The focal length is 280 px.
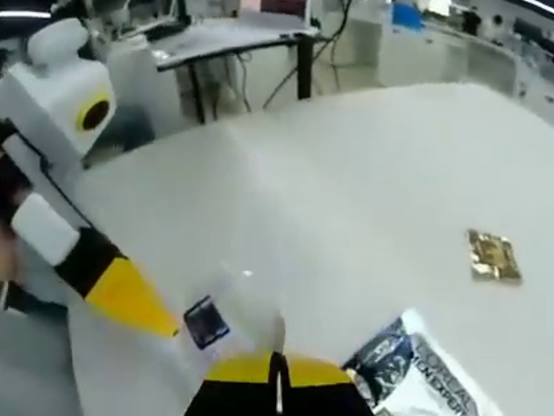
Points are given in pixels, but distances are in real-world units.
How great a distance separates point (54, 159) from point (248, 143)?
271 millimetres

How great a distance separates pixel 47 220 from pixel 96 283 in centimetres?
3.7

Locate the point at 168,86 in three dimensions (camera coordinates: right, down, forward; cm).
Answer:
(-64.0, -73.7, 149.1)

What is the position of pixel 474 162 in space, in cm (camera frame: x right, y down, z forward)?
(29.4, -7.5, 34.5)

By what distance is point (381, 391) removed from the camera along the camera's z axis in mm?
142

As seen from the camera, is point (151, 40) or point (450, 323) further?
point (151, 40)

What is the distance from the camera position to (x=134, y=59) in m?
1.260

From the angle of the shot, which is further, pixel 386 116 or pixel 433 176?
pixel 386 116

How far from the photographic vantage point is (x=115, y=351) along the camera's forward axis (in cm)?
16.9

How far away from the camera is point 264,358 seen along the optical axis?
0.098m

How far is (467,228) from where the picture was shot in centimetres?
24.8

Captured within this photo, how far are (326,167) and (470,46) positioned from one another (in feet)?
6.138

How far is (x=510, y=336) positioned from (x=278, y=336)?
19.6 centimetres

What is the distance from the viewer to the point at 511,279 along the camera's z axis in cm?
19.6

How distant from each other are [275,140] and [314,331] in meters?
0.269

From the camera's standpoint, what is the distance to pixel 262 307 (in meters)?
0.199

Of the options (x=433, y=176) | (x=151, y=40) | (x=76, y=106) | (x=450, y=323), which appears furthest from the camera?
(x=151, y=40)

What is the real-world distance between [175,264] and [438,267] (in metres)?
0.231

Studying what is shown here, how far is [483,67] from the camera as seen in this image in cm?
128.3

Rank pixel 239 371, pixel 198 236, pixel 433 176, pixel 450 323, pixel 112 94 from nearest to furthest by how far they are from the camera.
1. pixel 239 371
2. pixel 112 94
3. pixel 450 323
4. pixel 198 236
5. pixel 433 176

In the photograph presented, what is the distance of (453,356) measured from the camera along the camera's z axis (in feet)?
0.508

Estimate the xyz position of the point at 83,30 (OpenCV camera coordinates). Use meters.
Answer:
(-0.115, -0.110, 0.114)

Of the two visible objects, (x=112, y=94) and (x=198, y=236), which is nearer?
(x=112, y=94)
